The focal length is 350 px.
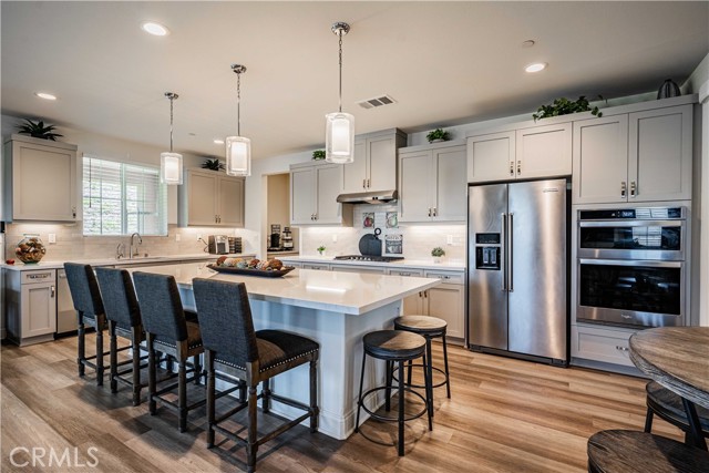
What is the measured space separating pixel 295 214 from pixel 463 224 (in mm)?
2665

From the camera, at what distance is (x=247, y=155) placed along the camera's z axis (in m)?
2.75

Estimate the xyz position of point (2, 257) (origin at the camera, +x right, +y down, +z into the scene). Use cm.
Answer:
(-415, 25, 411)

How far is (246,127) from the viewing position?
451 cm

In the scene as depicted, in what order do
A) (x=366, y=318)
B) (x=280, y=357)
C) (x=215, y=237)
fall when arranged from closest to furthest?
(x=280, y=357) → (x=366, y=318) → (x=215, y=237)

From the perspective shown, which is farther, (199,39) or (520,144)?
(520,144)

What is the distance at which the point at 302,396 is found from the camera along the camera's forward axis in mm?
2312

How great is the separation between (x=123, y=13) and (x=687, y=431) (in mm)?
3570

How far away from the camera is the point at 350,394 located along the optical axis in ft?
7.21

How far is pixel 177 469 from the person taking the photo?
1.85 metres

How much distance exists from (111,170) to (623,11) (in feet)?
19.7

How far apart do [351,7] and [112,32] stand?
1649 mm

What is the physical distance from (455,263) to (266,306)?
8.83ft

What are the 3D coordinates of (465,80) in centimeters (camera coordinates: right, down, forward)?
(101, -142, 316)

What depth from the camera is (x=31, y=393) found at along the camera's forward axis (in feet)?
8.80

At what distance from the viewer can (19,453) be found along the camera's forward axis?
1974 mm

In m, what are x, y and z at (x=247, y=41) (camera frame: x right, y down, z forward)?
(-0.77, -1.40, 2.50)

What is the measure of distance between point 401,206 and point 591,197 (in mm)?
2077

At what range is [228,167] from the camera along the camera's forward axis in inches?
108

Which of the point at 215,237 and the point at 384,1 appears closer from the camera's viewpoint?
the point at 384,1

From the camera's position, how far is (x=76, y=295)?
288cm

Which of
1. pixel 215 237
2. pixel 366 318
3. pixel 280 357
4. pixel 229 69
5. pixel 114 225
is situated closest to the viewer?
pixel 280 357

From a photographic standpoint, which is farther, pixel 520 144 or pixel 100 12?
pixel 520 144
